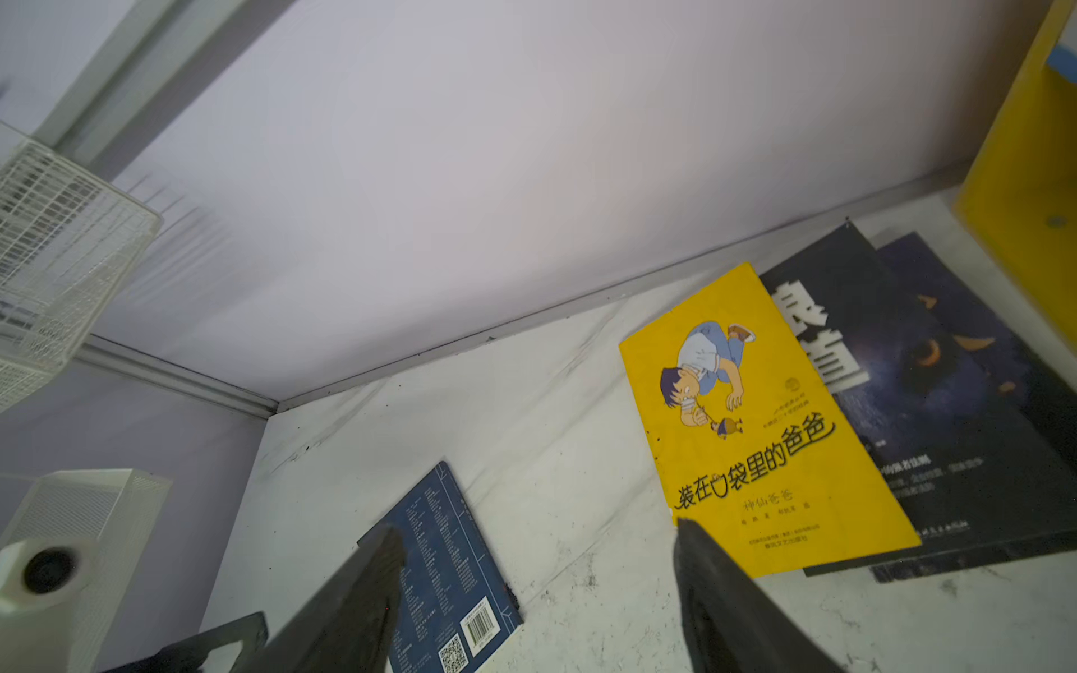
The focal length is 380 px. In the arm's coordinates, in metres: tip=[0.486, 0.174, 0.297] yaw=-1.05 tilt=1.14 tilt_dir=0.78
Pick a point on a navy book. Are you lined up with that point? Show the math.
Navy book: at (458, 620)
Spot straight below the gripper: (707, 583)
Error right in the picture ≈ -0.232 m
Error up in the picture ≈ -0.021 m
Picture right, in the arm's axes = (cos(yaw), sin(yaw)) = (cos(-1.05), sin(-1.05)) = (0.498, -0.867)
Picture up, in the arm's axes = (-sin(yaw), cos(yaw)) = (0.867, 0.498)
Move = error right · picture right + error up · picture up = -0.232 · (0.498, -0.867) + (-0.021) · (0.867, 0.498) = (-0.134, 0.191) m
New position = tip + move = (0.486, 0.174) + (-0.134, 0.191) = (0.352, 0.365) m
Length of the move = √((-0.134)² + 0.191²) = 0.233 m
Lined up (within 0.02 m)? 0.233 ≥ 0.02, so no
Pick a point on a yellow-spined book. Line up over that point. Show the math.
Yellow-spined book: at (768, 470)
Spot straight below the gripper: (707, 583)
Error right in the picture ≈ 0.064 m
Error up in the picture ≈ 0.064 m
Picture right, in the arm's axes = (cos(yaw), sin(yaw)) = (cos(-1.05), sin(-1.05)) = (0.498, -0.867)
Picture up, in the arm's axes = (-sin(yaw), cos(yaw)) = (0.867, 0.498)
Move = error right · picture right + error up · picture up = 0.064 · (0.498, -0.867) + 0.064 · (0.867, 0.498) = (0.087, -0.024) m
New position = tip + move = (0.486, 0.174) + (0.087, -0.024) = (0.573, 0.150) m
Length of the move = √(0.087² + (-0.024)²) = 0.090 m
Lined up before moving (within 0.02 m)? 0.090 ≥ 0.02, so no
